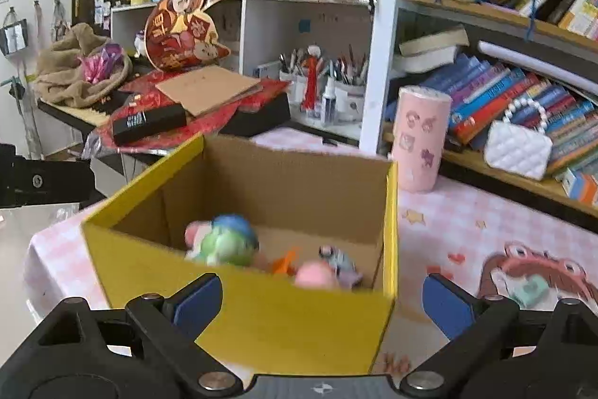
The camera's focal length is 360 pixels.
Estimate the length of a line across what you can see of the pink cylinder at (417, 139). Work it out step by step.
Physical size ≈ 8.5 cm
Endpoints: (394, 136), (443, 143)
Size in pixels = sqrt((443 - 394)^2 + (143 - 136)^2) = 49 px
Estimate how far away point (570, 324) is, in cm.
7.0
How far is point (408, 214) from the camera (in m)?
0.54
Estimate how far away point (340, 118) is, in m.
0.89
